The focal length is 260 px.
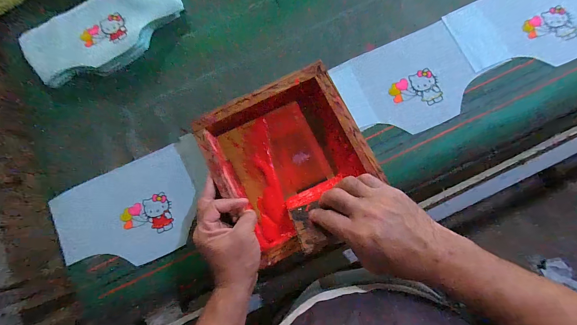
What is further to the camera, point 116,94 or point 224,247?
point 116,94

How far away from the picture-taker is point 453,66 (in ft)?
1.483

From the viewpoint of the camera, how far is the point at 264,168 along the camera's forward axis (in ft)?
1.480

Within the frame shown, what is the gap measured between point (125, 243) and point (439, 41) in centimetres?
64.1

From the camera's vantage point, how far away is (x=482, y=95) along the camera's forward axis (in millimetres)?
455

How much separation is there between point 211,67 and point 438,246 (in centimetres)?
49.1

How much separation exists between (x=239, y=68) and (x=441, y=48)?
37.7 cm

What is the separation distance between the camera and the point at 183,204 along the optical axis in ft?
1.442

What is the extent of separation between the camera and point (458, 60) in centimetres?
45.4

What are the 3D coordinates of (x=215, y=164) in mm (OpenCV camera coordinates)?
(-114, 3, 405)

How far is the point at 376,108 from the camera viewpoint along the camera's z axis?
44.5 cm

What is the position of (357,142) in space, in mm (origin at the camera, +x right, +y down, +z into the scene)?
(106, -31, 403)

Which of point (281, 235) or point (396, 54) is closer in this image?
point (281, 235)

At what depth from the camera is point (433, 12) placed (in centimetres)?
46.9

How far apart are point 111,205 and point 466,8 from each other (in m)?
0.717

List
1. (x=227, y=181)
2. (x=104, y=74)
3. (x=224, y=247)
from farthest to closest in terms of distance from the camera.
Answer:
(x=104, y=74) → (x=227, y=181) → (x=224, y=247)

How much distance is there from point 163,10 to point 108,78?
6.16 inches

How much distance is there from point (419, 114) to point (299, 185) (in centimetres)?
23.8

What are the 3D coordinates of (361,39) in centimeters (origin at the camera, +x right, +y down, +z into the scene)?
(13.2, -22.4, 47.5)

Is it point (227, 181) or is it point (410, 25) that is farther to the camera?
point (410, 25)

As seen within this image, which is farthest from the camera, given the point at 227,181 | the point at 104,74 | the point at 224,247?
the point at 104,74

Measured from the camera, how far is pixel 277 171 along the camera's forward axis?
45.3 cm

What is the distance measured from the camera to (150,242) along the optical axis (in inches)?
16.78
